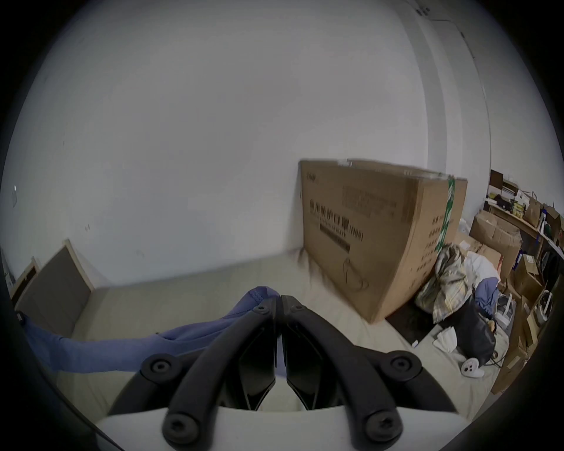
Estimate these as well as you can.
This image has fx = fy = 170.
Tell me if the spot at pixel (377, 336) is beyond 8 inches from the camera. yes
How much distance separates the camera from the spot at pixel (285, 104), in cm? It's 66.5 centimetres away.
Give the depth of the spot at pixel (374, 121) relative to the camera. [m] I'd say 0.856 metres.
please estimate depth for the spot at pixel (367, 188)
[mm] Close to 378 millimetres.
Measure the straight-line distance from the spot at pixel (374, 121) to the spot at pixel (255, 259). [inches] My estimate is 45.3 inches.
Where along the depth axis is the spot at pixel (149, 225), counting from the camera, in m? Roughly 0.645 metres.
